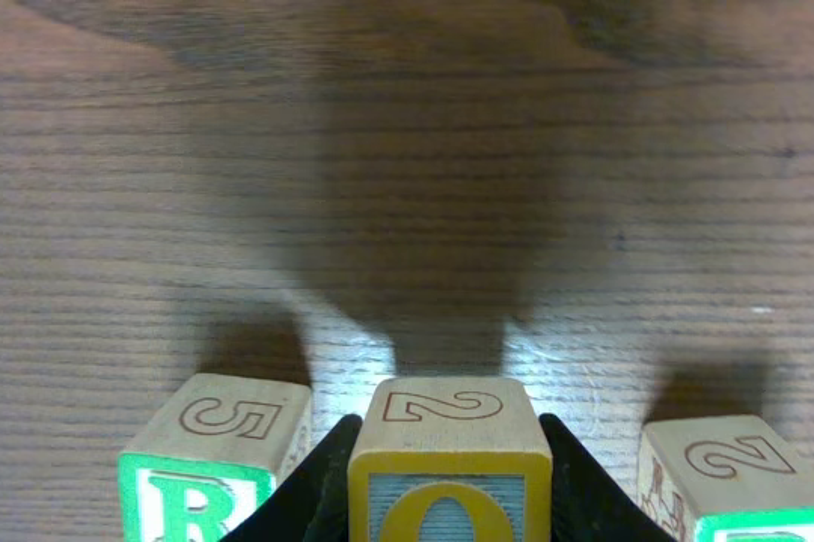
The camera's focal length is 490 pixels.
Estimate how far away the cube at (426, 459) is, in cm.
7.3
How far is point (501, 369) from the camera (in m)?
0.12
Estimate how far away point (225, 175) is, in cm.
10.5
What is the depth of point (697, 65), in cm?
9.8
